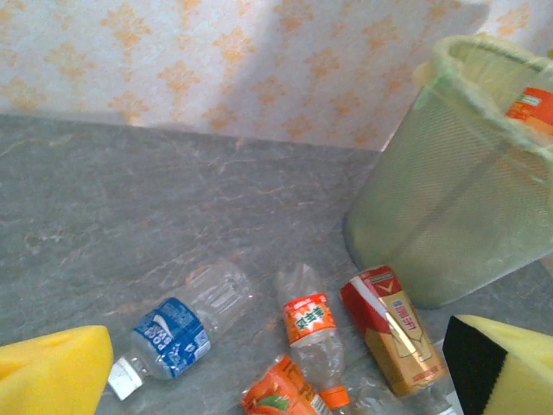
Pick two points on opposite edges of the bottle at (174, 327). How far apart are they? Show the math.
Actual size ≈ 6.5 cm
Opposite edges: (156, 307), (200, 357)
Size in pixels = sqrt((200 - 156)^2 + (357 - 307)^2) = 67 px
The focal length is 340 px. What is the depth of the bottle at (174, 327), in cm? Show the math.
Distance from the camera = focal length * actual size / size in pixels = 340 * 6.5 / 67 = 33.0 cm
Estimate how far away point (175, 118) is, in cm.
56.2
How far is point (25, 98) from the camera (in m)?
0.485
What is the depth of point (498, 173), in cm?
30.2
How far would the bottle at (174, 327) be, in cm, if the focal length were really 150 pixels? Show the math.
Distance from the camera = focal length * actual size / size in pixels = 150 * 6.5 / 67 = 14.6 cm
